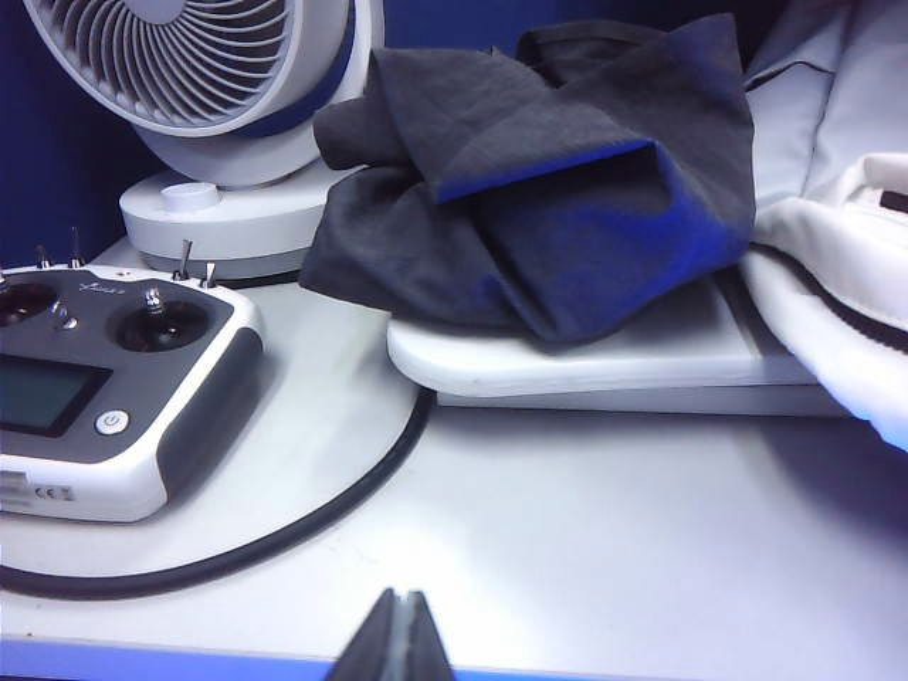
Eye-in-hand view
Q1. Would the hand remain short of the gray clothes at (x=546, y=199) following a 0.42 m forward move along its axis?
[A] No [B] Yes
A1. A

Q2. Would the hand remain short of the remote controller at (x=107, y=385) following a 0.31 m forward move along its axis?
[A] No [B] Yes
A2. A

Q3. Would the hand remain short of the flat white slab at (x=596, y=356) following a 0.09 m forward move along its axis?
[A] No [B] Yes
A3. B

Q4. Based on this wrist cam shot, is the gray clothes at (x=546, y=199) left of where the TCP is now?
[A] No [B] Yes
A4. A

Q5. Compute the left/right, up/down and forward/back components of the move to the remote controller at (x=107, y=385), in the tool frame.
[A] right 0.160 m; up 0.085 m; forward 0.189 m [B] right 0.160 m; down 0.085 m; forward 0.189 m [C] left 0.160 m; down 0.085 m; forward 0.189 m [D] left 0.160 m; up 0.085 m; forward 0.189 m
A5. C

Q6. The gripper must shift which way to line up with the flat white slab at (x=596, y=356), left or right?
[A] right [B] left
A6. A

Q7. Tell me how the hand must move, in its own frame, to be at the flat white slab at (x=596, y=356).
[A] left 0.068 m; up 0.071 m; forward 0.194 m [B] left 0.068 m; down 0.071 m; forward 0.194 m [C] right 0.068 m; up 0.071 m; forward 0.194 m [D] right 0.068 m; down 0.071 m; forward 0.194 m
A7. D

